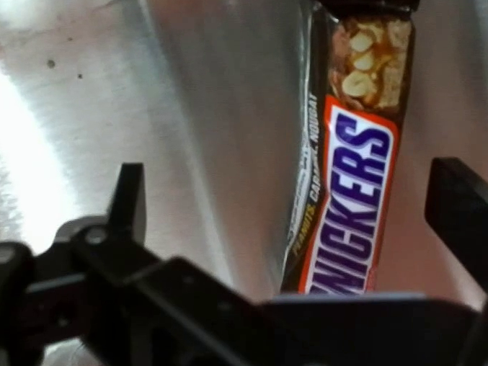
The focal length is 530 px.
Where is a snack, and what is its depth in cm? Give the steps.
Location: (360, 32)
Edge pixels: (303, 133), (398, 141)
Size in the image = √((398 − 303)² + (141 − 133)²) = 95 px
Physical size ≈ 2.9 cm
Depth = focal length × physical size ÷ size in the image = 530 × 2.9 ÷ 95 = 16.2 cm
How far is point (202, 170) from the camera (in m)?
0.198
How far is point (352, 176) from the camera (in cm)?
17.0
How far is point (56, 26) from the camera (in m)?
0.185
